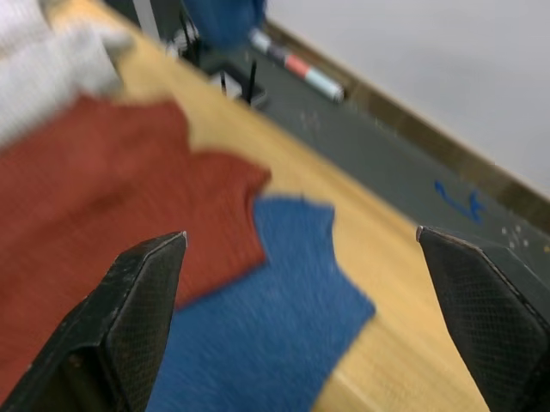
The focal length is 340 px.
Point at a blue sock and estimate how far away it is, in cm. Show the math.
Position in the image: (257, 331)
Edges: (213, 292), (331, 370)
Span in the image = sqrt((331 - 213)^2 + (370 - 292)^2) = 141 px
True span: about 7.4 cm
Distance from the camera = focal length * true span / span in the image = 340 * 7.4 / 141 = 17.8 cm
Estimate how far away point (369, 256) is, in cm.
20.2
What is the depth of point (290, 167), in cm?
23.2
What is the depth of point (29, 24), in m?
0.28
